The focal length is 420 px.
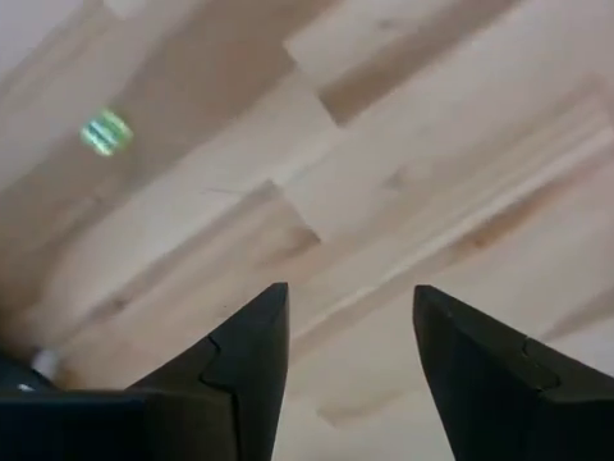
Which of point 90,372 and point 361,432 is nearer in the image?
point 90,372

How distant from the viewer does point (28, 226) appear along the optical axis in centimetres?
20.1

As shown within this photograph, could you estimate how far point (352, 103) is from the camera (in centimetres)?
18.8

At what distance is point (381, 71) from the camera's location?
0.600 feet

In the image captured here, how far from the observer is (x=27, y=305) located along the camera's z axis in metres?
0.221

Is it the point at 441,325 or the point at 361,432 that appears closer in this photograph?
the point at 441,325

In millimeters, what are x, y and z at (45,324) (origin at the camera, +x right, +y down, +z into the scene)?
(-144, 52, 228)

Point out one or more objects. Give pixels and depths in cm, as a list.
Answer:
- green die (104, 131): 18.4 cm

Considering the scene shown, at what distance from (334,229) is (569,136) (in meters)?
0.127

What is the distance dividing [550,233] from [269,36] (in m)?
0.185

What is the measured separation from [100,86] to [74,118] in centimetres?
1.9

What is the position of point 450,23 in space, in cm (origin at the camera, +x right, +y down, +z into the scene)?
(6.2, -8.8, 17.6)

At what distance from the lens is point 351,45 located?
0.177 meters

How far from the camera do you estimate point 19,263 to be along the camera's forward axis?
8.25 inches

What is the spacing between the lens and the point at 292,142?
194 mm

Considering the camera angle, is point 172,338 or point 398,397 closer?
point 172,338

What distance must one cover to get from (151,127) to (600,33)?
0.206m

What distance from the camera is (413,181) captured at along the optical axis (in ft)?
0.686
